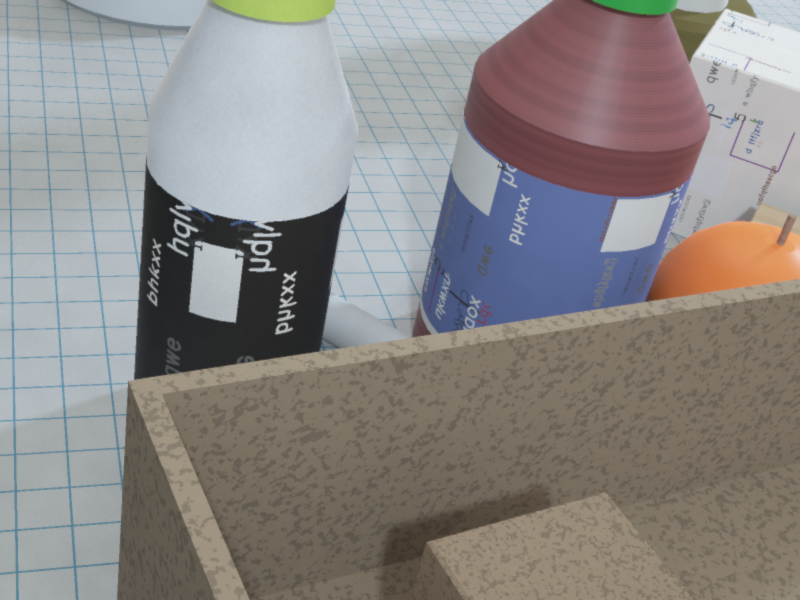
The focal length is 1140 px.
<question>In this picture, how far from the camera is the point at (691, 432)? Give it in mm. Format: JSON</question>
<answer>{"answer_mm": 319}</answer>
<question>I'm checking: the point at (270, 587) further than 400 mm from the camera? Format: JSON</question>
<answer>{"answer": false}</answer>
<question>Is it the case that the point at (613, 410) lies farther from the camera than the point at (301, 359)? Format: JSON</question>
<answer>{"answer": true}</answer>
